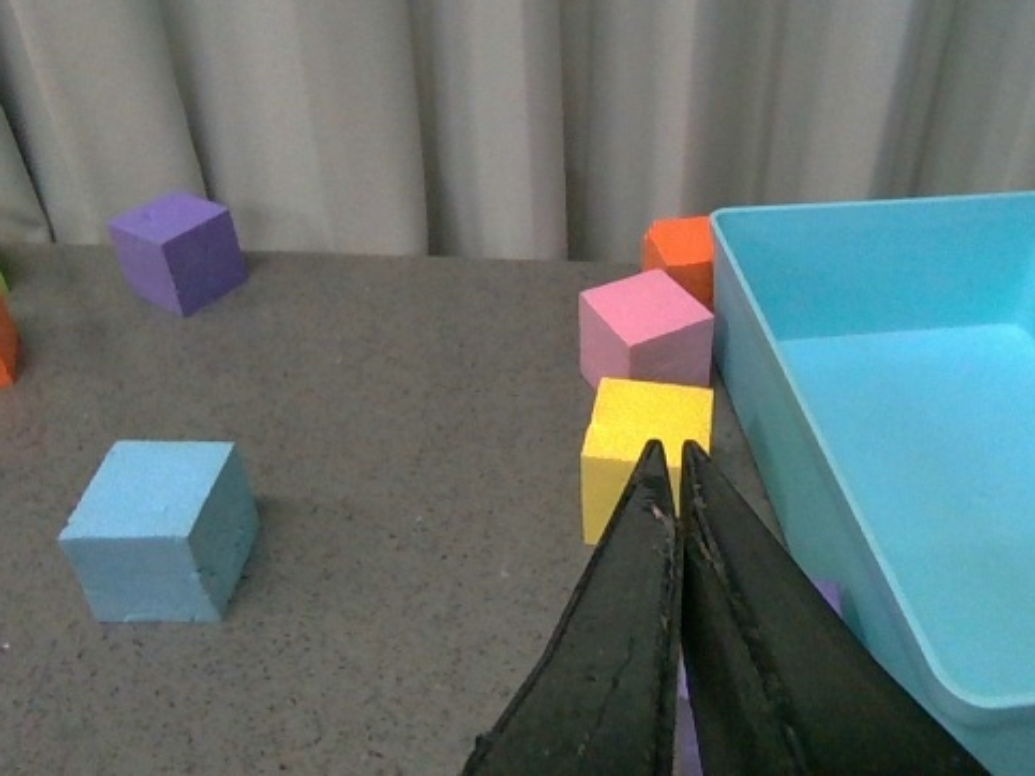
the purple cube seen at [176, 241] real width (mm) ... 84
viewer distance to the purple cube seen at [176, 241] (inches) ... 23.1
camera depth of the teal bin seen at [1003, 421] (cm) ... 50.8
